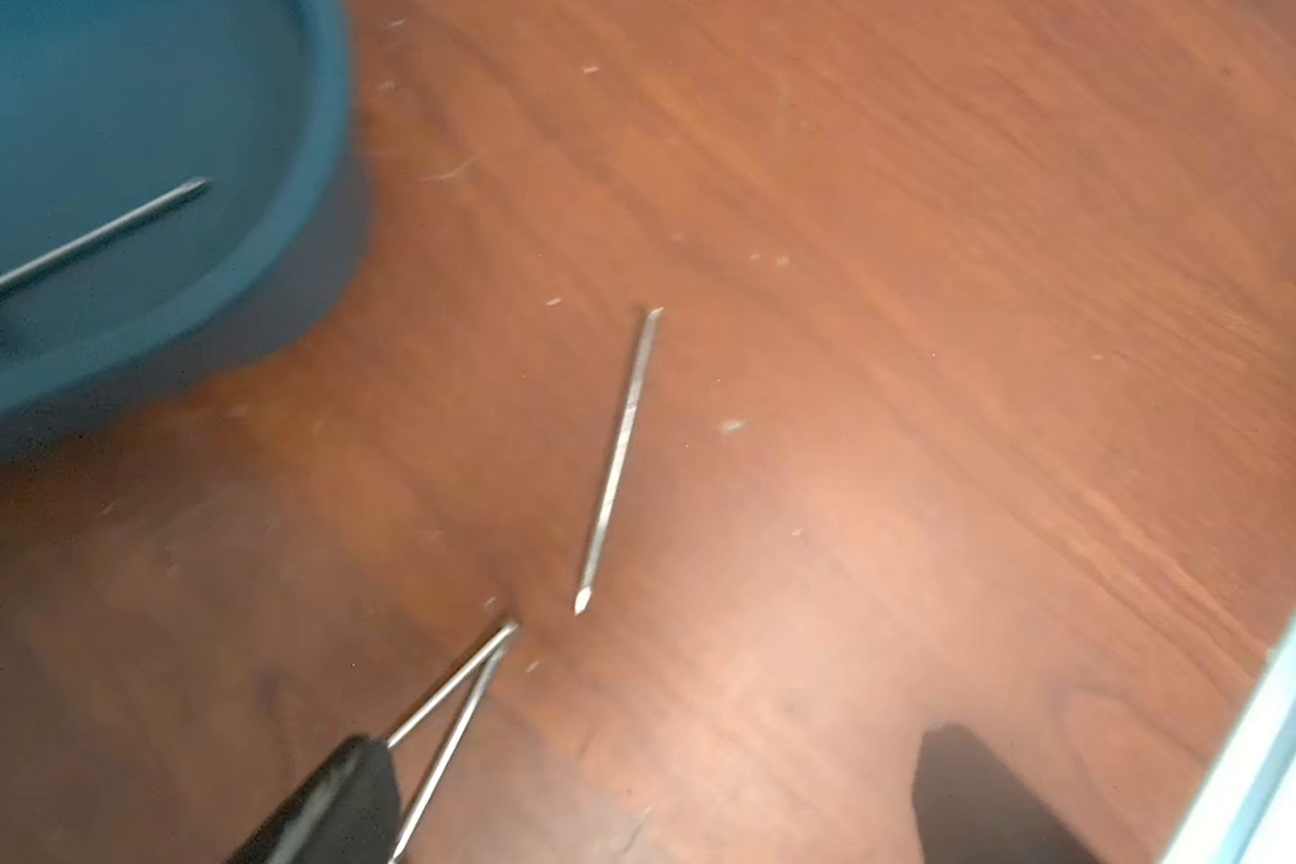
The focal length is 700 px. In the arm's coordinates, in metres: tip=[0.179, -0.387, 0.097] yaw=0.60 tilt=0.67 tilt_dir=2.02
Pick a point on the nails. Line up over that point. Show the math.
Nails: at (618, 460)
Where the gripper would land: (622, 628)
Offset right in the image ≈ -0.002 m
Offset up in the image ≈ 0.040 m
Image right, in the arm's axes = (cos(yaw), sin(yaw)) = (cos(0.60), sin(0.60)) = (0.825, 0.565)
Image up, in the arm's axes = (-sin(yaw), cos(yaw)) = (-0.565, 0.825)
Move = offset right · image right + offset up · image up = -0.002 · (0.825, 0.565) + 0.040 · (-0.565, 0.825) = (-0.024, 0.032) m
New position = tip + move = (0.179, -0.387) + (-0.024, 0.032) = (0.155, -0.355) m
Distance to move = √((-0.024)² + 0.032²) = 0.040 m
Lined up before the move (within 0.02 m)? 0.040 ≥ 0.02, so no
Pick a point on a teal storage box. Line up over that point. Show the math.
Teal storage box: at (320, 41)
Where the gripper would land: (622, 628)
Offset right in the image ≈ -0.059 m
Offset up in the image ≈ 0.105 m
Image right, in the arm's axes = (cos(yaw), sin(yaw)) = (cos(0.60), sin(0.60)) = (0.825, 0.565)
Image up, in the arm's axes = (-sin(yaw), cos(yaw)) = (-0.565, 0.825)
Move = offset right · image right + offset up · image up = -0.059 · (0.825, 0.565) + 0.105 · (-0.565, 0.825) = (-0.108, 0.053) m
New position = tip + move = (0.179, -0.387) + (-0.108, 0.053) = (0.071, -0.334) m
Distance to move = √((-0.108)² + 0.053²) = 0.120 m
Lined up before the move (within 0.02 m)? 0.120 ≥ 0.02, so no
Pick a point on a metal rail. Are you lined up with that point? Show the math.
Metal rail: at (1274, 804)
Where the gripper would land: (622, 628)
Offset right in the image ≈ 0.185 m
Offset up in the image ≈ -0.049 m
Image right, in the arm's axes = (cos(yaw), sin(yaw)) = (cos(0.60), sin(0.60)) = (0.825, 0.565)
Image up, in the arm's axes = (-sin(yaw), cos(yaw)) = (-0.565, 0.825)
Move = offset right · image right + offset up · image up = 0.185 · (0.825, 0.565) + (-0.049) · (-0.565, 0.825) = (0.180, 0.064) m
New position = tip + move = (0.179, -0.387) + (0.180, 0.064) = (0.359, -0.323) m
Distance to move = √(0.180² + 0.064²) = 0.191 m
Lined up (within 0.02 m)? 0.191 ≥ 0.02, so no
